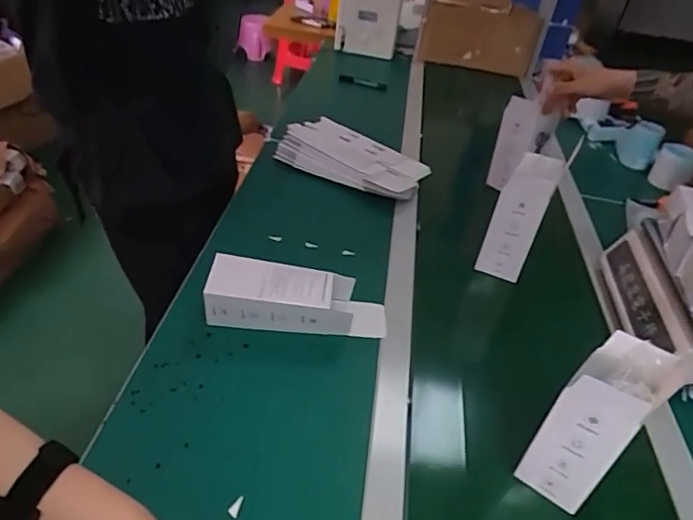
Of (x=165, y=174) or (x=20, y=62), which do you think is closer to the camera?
(x=165, y=174)

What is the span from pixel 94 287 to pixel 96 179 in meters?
1.290

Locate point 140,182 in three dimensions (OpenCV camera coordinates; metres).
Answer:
(-0.333, -0.126, 0.854)

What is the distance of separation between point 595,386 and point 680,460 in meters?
0.150

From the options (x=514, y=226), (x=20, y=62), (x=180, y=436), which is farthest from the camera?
(x=20, y=62)

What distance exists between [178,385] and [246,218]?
680mm

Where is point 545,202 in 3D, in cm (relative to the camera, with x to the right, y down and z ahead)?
(29.3, -8.4, 77.9)

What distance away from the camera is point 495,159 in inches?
43.55

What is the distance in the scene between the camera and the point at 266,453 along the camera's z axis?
658 mm

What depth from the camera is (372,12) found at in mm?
1482

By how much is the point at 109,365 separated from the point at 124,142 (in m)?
1.473

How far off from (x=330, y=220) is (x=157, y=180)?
0.371m

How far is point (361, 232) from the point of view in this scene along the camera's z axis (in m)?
1.065

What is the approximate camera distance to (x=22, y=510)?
0.356 m

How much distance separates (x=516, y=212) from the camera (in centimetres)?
80.0

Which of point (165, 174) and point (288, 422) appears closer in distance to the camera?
point (288, 422)

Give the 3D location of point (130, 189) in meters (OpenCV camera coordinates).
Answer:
(-0.351, -0.114, 0.858)

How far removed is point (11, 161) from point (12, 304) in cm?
53.2

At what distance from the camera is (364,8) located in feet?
4.892

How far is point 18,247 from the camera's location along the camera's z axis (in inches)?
74.76

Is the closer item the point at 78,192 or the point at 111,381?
the point at 78,192

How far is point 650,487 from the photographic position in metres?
0.569

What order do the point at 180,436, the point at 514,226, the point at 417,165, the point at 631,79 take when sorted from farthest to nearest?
the point at 417,165
the point at 631,79
the point at 514,226
the point at 180,436
